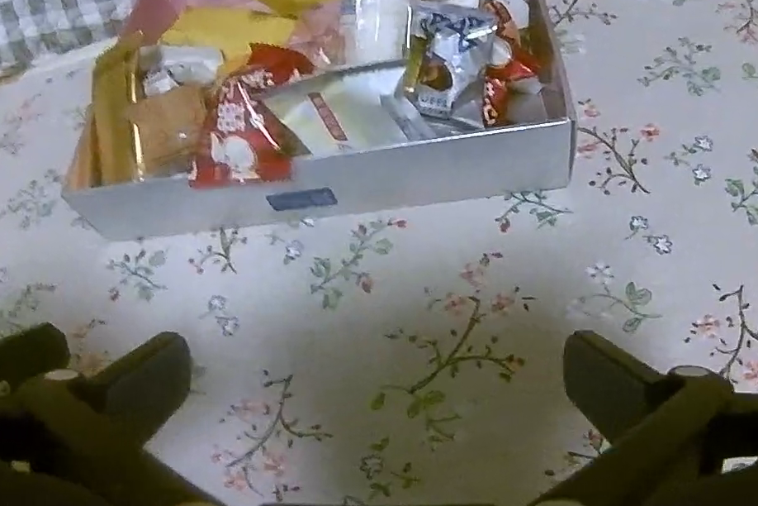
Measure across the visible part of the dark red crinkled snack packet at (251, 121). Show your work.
Physical size ≈ 6.4 cm
Edges: (238, 183), (269, 46)
Apparent size = √((269 − 238)² + (183 − 46)²) = 140 px
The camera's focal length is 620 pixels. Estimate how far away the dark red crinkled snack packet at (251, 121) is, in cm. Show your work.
Distance from the camera = focal length × physical size / apparent size = 620 × 6.4 / 140 = 28.3 cm
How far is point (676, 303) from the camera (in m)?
0.24
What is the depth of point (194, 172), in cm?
27.1
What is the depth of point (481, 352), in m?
0.24
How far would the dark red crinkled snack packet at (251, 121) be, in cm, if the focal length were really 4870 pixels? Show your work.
Distance from the camera = focal length × physical size / apparent size = 4870 × 6.4 / 140 = 222.6 cm
